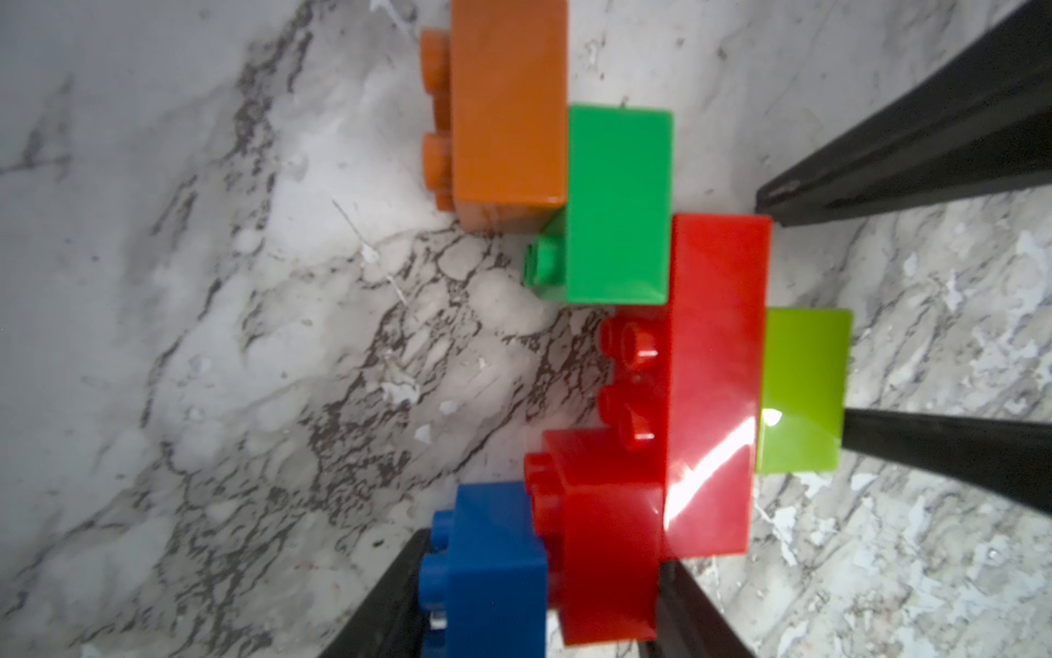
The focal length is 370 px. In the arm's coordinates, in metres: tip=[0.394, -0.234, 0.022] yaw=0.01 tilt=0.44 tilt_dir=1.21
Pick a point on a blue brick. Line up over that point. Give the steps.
Blue brick: at (484, 574)
Where the gripper would land: (530, 544)
Gap right in the picture ≈ -0.013 m
Gap up in the picture ≈ 0.012 m (as if seen from straight overhead; perspective puts the point's pixel below the landing spot)
Picture right, in the arm's axes = (cos(yaw), sin(yaw)) = (cos(0.01), sin(0.01)) = (1.000, 0.010)
Picture up, in the arm's axes = (-sin(yaw), cos(yaw)) = (-0.010, 1.000)
Move = gap right × picture right + gap up × picture up = -0.013 × (1.000, 0.010) + 0.012 × (-0.010, 1.000) = (-0.013, 0.012) m
Target = tip + move = (0.394, -0.234) + (-0.013, 0.012) = (0.381, -0.222) m
Length of the move = √((-0.013)² + 0.012²) = 0.018 m
Already lined up (within 0.02 m)? 0.018 < 0.02, so yes
